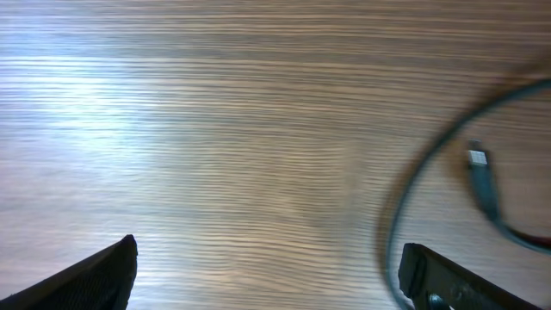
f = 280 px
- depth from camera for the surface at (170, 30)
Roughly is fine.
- Approximately 166 millimeters
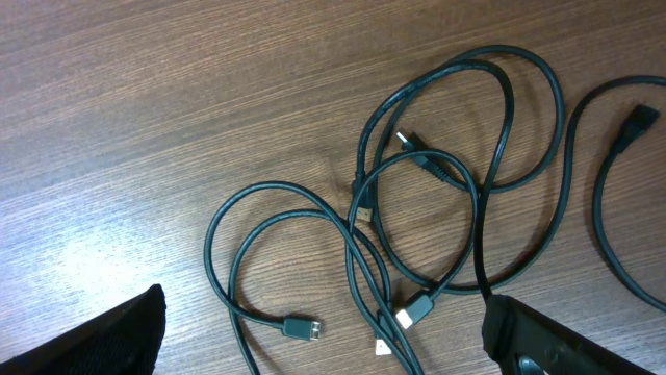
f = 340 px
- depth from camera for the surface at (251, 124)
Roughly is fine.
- Approximately 278 millimeters
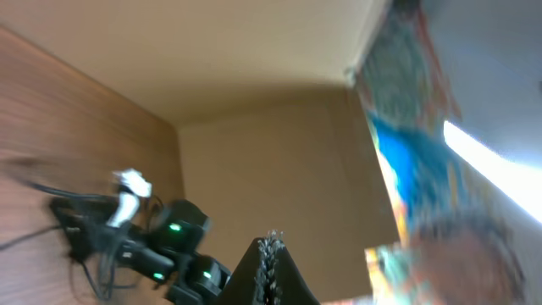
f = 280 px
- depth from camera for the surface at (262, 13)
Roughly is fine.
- Approximately 598 millimeters
